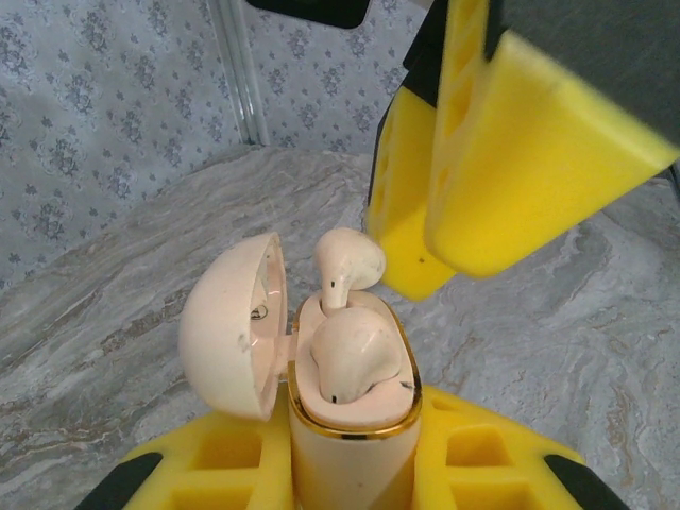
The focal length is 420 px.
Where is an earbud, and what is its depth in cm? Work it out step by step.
Pixel: (355, 344)
Edge pixels: (319, 372), (392, 327)
Size in pixels = sqrt((392 - 319)**2 + (372 - 327)**2) = 86 px
Real size ~ 1.5 cm
Distance = focal length * real size / size in pixels = 420 * 1.5 / 86 = 7.3 cm
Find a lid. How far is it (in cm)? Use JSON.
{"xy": [235, 313], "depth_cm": 6.7}
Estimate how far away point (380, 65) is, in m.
0.679
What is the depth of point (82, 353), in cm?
38.5
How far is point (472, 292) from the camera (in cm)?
40.8
